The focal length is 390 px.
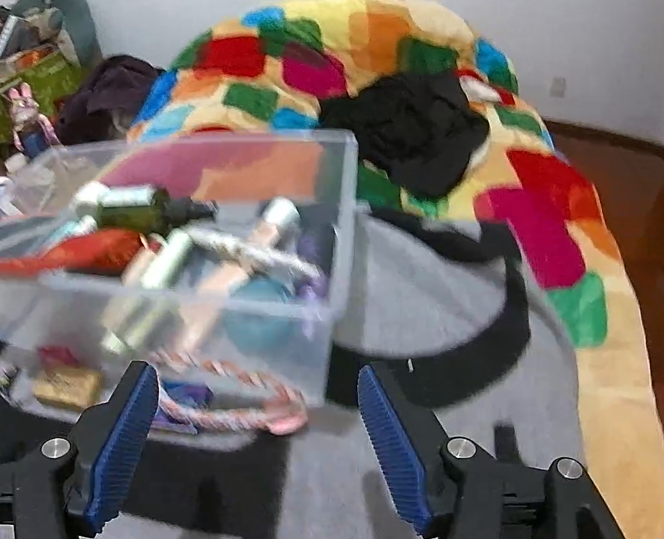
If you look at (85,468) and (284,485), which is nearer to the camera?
(85,468)

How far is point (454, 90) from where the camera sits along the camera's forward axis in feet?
2.265

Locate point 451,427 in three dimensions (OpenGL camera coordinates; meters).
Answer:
(0.062, -0.076, -0.179)

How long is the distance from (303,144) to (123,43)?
182.3cm

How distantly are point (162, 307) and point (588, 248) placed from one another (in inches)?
20.09

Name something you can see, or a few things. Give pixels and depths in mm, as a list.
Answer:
- black garment (410,136): 620 mm
- dark green bottle (129,207): 257 mm
- red packet (97,251): 204 mm

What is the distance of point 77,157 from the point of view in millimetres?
272

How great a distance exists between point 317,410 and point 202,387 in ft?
0.191

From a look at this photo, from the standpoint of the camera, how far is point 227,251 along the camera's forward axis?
0.242 meters

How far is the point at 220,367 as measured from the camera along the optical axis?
0.165 m

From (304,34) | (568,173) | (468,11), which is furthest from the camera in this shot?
(468,11)

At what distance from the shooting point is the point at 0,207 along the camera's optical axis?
21.2 centimetres

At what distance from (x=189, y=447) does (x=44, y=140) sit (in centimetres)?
118.3

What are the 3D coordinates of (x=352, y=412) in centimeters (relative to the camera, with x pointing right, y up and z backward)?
(1.2, -7.0, -18.7)

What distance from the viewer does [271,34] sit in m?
0.747

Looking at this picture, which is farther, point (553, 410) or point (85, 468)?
point (553, 410)

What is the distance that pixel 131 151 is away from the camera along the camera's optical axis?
10.49 inches

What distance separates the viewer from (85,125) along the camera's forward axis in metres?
0.837
